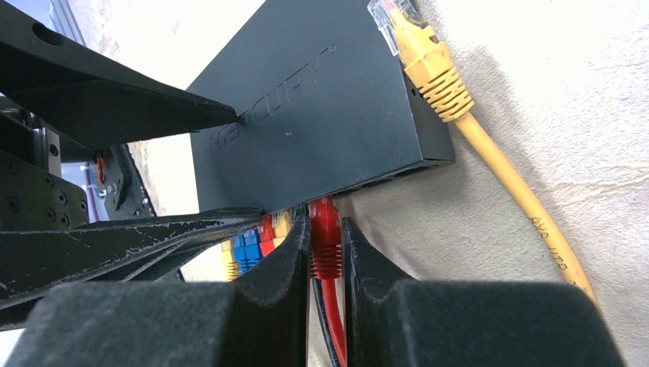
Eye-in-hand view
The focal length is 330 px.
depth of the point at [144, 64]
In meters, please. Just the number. 0.328
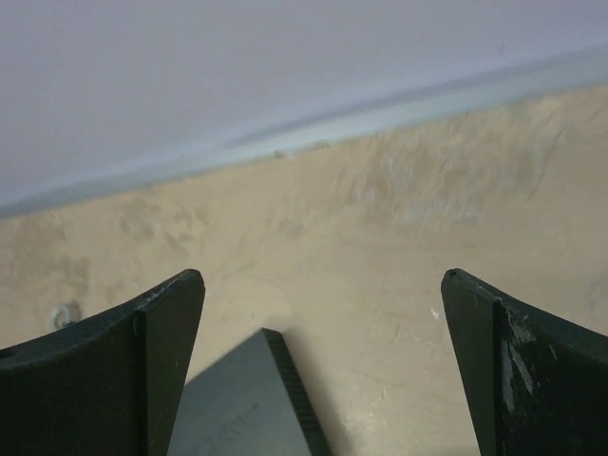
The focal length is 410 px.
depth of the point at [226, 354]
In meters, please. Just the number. 0.303
